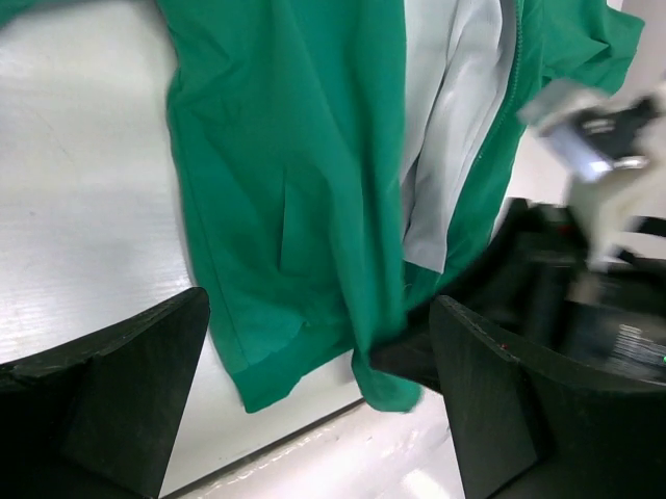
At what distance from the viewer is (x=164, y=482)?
0.275 m

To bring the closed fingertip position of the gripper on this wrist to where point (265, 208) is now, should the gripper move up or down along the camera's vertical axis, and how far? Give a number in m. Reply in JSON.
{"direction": "up", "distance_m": 0.044}

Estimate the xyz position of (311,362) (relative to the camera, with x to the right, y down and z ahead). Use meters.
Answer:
(-0.017, 0.087, 0.327)

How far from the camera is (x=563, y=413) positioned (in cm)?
6.3

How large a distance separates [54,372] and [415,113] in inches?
12.91

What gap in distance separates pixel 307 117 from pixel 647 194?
156mm

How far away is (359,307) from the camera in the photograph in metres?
0.234

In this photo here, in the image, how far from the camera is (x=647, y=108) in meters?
0.151

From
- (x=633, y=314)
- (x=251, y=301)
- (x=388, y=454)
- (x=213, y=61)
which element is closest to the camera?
(x=633, y=314)

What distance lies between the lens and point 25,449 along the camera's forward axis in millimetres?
64

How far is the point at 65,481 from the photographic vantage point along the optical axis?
0.075 meters

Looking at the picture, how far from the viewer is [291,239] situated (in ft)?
0.868

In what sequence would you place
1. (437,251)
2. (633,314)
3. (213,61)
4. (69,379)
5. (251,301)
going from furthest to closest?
(437,251)
(251,301)
(213,61)
(633,314)
(69,379)

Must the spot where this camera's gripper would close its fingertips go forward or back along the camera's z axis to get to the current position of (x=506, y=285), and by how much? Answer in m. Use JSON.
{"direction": "forward", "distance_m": 0.045}

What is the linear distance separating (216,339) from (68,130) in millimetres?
147

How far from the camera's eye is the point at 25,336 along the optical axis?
19.9 cm

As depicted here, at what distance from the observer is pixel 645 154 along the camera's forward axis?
0.508 ft

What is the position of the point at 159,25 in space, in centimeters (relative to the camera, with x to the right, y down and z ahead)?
(-8.8, -11.5, 20.5)

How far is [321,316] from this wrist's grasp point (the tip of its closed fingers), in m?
0.160

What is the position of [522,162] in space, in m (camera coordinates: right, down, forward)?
(0.242, -0.116, 0.517)

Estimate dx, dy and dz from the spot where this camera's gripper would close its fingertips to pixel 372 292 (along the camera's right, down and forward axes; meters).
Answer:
(0.029, 0.006, 0.089)

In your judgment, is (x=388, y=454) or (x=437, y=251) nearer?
(x=437, y=251)

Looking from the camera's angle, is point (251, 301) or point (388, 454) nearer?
point (251, 301)

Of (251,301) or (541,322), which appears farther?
(251,301)

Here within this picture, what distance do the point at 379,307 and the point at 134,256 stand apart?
141 millimetres

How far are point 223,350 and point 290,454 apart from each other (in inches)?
5.35

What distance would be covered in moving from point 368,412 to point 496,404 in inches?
13.81
